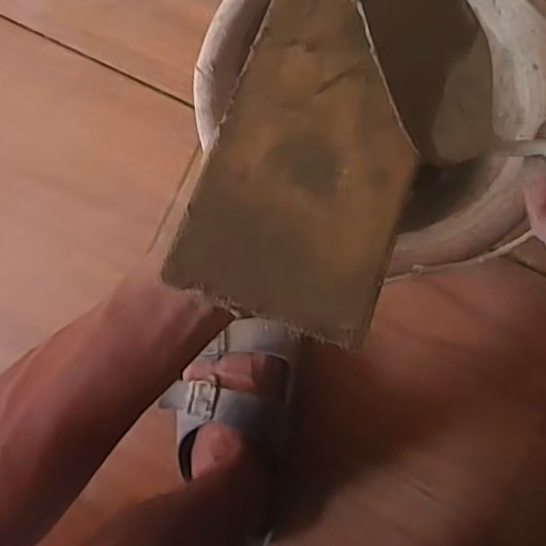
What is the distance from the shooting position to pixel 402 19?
0.243 meters

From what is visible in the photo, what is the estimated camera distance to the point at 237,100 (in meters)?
0.250

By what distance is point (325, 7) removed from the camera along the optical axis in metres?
0.269

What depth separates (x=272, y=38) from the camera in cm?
26.0

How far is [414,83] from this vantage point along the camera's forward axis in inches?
9.95

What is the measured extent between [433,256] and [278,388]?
21.3 centimetres

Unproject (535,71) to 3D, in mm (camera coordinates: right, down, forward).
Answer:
(180, -138, 383)

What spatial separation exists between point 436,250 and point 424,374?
0.200 m

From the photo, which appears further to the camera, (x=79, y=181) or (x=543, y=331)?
(x=79, y=181)

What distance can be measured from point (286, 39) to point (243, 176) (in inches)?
2.83

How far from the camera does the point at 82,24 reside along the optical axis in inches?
22.79

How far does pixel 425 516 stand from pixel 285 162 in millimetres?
437

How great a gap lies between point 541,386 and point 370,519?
19.6 cm

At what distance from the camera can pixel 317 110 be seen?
255 mm

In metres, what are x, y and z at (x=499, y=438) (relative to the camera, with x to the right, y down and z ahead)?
(0.203, 0.141, 0.556)

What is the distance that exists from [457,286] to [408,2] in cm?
34.7

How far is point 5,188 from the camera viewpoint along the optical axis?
2.017 feet

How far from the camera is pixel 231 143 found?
0.246 meters

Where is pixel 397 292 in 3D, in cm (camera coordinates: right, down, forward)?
(11.6, 1.4, 56.1)
